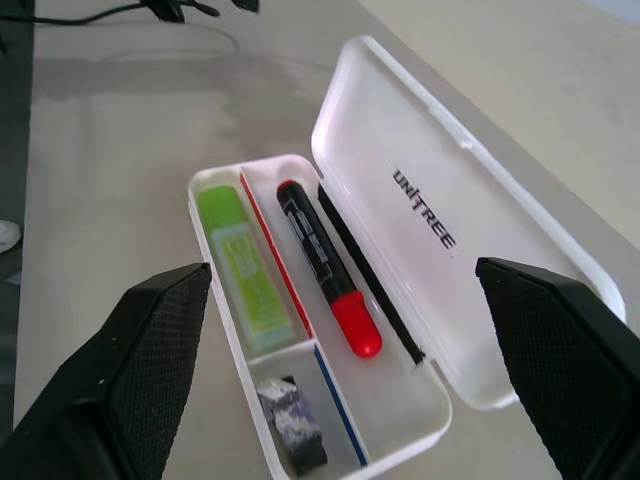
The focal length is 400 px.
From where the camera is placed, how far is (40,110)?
0.321 meters

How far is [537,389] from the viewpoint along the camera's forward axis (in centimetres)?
7.5

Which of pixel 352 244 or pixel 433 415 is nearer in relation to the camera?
pixel 433 415

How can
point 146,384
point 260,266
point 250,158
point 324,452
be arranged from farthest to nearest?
point 250,158
point 260,266
point 324,452
point 146,384

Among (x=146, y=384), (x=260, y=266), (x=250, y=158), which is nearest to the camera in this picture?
(x=146, y=384)

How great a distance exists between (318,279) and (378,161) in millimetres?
78

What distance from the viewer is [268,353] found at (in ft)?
0.687

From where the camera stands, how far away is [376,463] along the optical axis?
17.5cm

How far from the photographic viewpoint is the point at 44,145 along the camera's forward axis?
0.296 meters

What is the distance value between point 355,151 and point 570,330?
0.201 m

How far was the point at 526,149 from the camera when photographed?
432 millimetres

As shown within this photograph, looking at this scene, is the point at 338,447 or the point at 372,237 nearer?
the point at 338,447

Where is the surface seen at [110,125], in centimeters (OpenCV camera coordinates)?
(-16.9, -9.4, 32.2)

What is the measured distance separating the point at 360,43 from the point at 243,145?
137 millimetres

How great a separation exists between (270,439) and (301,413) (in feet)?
0.060

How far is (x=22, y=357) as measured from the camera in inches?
7.78

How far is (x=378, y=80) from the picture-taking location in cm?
22.3

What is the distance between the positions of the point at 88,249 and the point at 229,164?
121mm

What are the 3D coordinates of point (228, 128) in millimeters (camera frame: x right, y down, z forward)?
(-75, -96, 340)

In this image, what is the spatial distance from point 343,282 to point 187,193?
14.0cm

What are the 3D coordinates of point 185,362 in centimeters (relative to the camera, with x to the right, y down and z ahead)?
(-2.7, 2.6, 8.3)

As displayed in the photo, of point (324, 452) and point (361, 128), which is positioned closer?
point (324, 452)

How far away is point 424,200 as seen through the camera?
0.673 ft
